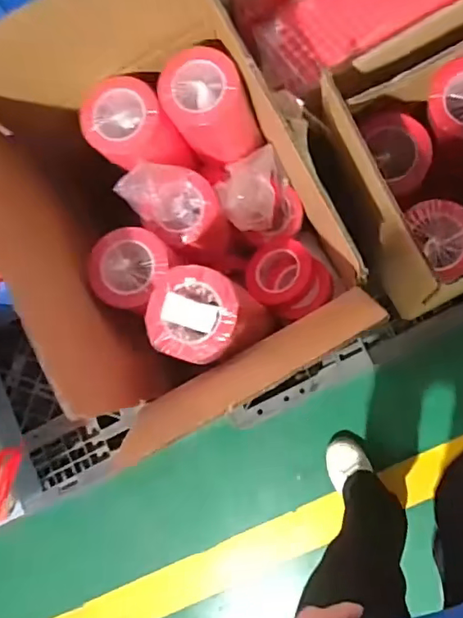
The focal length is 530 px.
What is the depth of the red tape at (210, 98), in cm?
85.5
